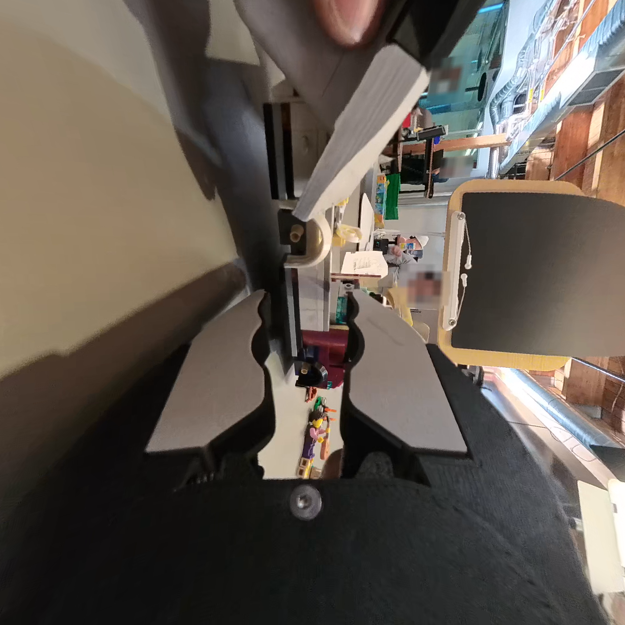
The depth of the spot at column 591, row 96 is 319.3 centimetres.
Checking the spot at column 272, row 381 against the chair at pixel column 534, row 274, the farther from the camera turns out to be the chair at pixel column 534, row 274.
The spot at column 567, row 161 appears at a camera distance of 431.7 centimetres.
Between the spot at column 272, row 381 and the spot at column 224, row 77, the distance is 16.4 centimetres.
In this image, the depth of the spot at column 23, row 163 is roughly 6.0 centimetres.
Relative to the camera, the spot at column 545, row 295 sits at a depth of 50.1 centimetres.
